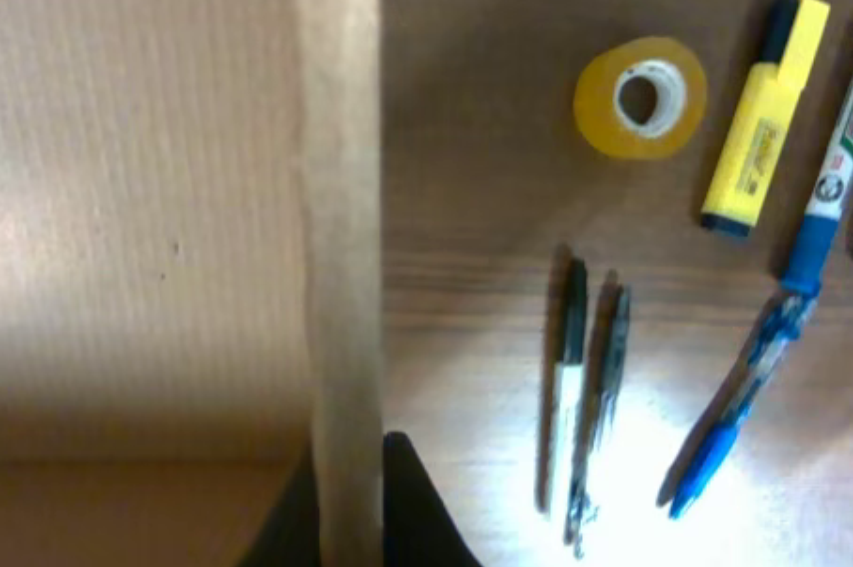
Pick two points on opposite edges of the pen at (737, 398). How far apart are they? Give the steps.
Physical size ≈ 12.9 cm
Edge pixels: (671, 508), (801, 296)
Size in pixels = √((801 − 671)² + (508 − 296)²) = 249 px
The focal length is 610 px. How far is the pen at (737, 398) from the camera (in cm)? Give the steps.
Distance from the camera = focal length × physical size / size in pixels = 610 × 12.9 / 249 = 31.6 cm
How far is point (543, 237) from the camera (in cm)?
29.6
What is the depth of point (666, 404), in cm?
31.5
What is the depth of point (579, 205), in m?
0.30
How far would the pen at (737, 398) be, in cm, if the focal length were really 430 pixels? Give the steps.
Distance from the camera = focal length × physical size / size in pixels = 430 × 12.9 / 249 = 22.3 cm
